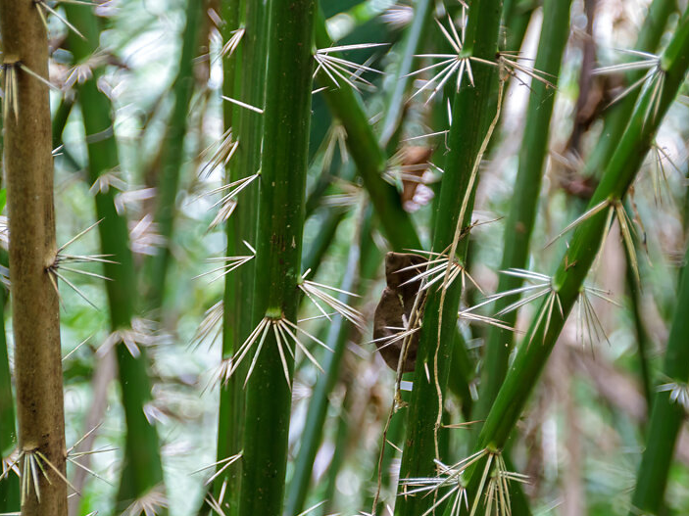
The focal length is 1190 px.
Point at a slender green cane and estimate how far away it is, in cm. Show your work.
Position in the image: (381, 186)
Edge pixels: (318, 17), (471, 399)
Apparent span = √((471 − 318)² + (399 − 17)²) = 412 px
Physical span ≈ 22.9 cm
Depth = focal length × physical span / apparent span = 1190 × 22.9 / 412 = 66.1 cm
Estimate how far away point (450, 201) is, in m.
0.600
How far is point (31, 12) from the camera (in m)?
0.519
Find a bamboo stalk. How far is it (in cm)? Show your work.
Position in the image: (333, 366)
Edge pixels: (291, 514), (369, 210)
Apparent span = √((369 − 291)² + (514 − 210)²) = 314 px
Physical span ≈ 23.2 cm
Depth = focal length × physical span / apparent span = 1190 × 23.2 / 314 = 87.9 cm
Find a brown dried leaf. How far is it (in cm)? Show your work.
Position in the image: (398, 309)
Edge pixels: (393, 369), (402, 253)
Apparent span = √((402 − 393)² + (369 − 253)²) = 116 px
Physical span ≈ 6.1 cm
Depth = focal length × physical span / apparent span = 1190 × 6.1 / 116 = 62.6 cm
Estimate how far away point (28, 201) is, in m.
0.531
